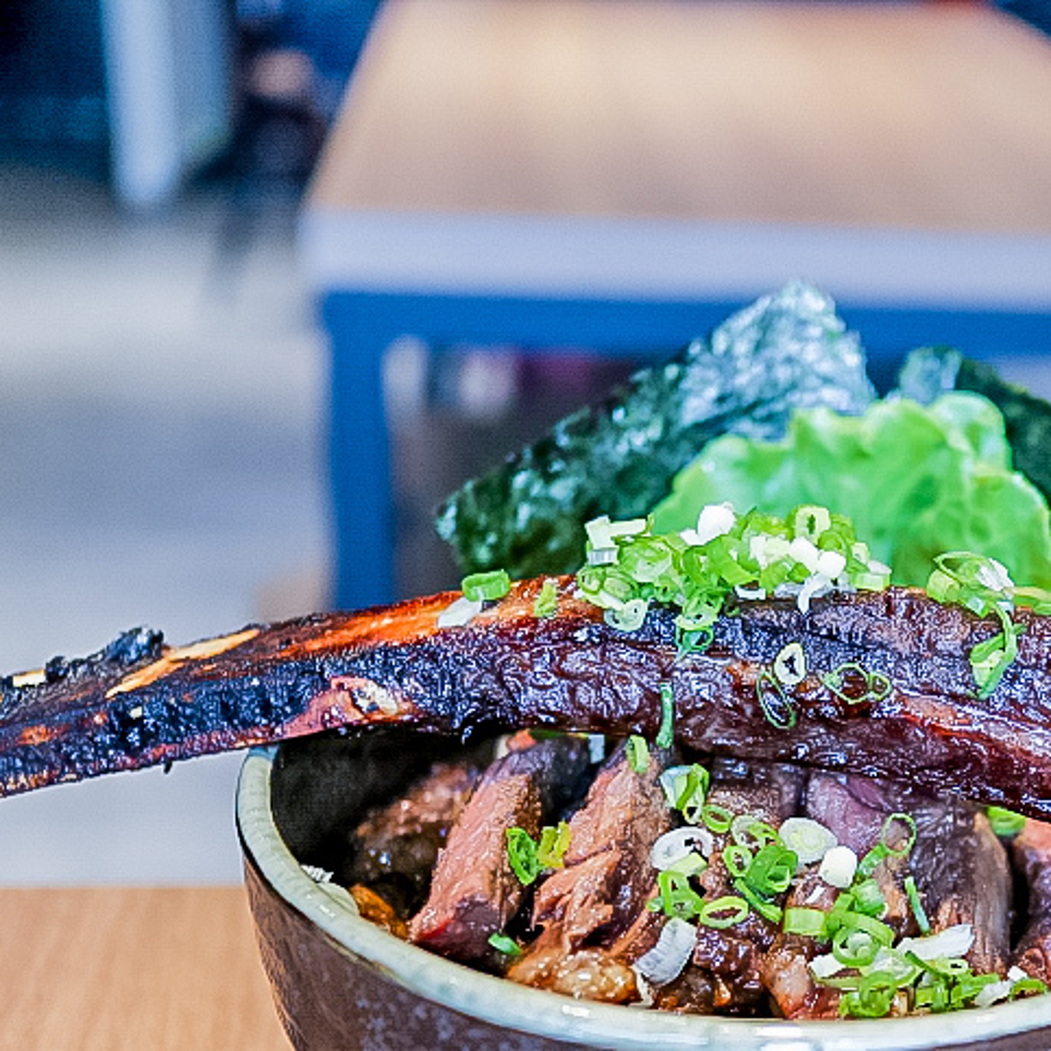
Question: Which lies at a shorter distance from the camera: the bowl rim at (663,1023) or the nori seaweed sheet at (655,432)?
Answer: bowl rim

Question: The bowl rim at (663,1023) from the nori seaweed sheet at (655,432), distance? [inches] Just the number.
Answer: 7.6

